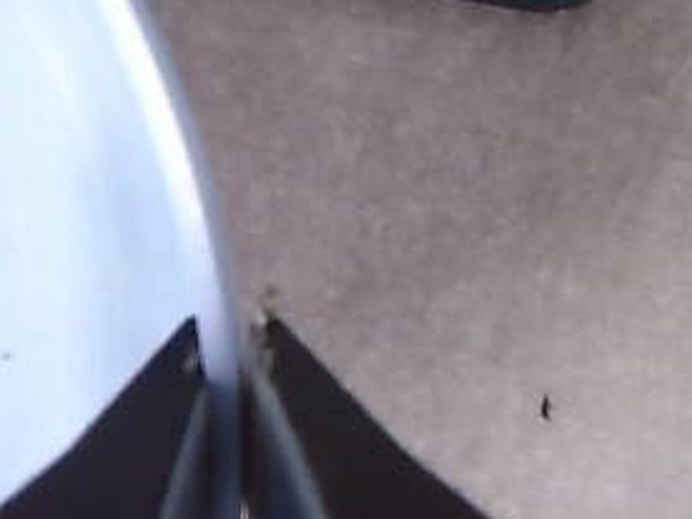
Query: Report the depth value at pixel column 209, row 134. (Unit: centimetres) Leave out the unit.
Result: 32.0
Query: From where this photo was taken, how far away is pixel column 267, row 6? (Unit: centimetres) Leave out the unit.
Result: 32.0
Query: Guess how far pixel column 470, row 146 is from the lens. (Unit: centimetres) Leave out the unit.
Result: 30.9
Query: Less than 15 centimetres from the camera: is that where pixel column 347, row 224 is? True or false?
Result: false
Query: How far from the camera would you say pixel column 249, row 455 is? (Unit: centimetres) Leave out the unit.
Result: 12.0
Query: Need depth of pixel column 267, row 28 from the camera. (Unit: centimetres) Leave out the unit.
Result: 32.0
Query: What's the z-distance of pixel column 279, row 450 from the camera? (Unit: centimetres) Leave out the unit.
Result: 10.3
